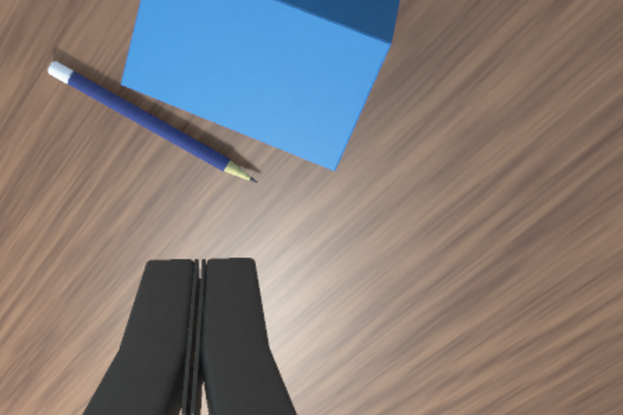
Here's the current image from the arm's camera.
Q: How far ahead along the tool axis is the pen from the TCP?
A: 22.4 cm
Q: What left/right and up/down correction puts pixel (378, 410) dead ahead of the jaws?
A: Right 9.5 cm / down 27.6 cm
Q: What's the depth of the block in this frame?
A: 27.4 cm
